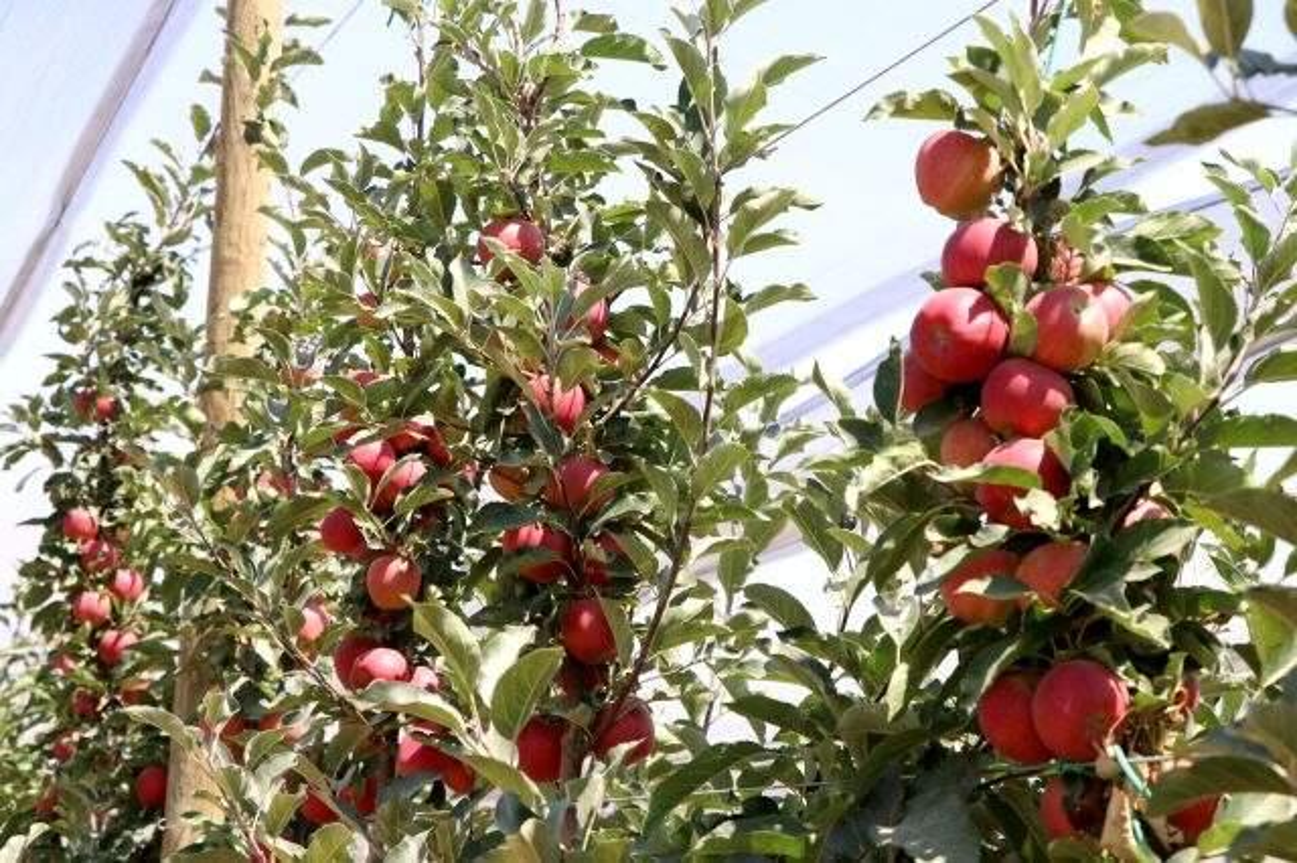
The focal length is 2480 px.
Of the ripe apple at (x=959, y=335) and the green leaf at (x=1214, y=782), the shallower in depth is the green leaf.
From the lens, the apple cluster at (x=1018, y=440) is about 2.0m away.
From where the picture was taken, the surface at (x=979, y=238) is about 2.1m away.
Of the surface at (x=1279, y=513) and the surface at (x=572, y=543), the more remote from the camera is the surface at (x=572, y=543).
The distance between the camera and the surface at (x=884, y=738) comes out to 2.1m.
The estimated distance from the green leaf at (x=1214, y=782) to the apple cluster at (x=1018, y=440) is 0.4m.
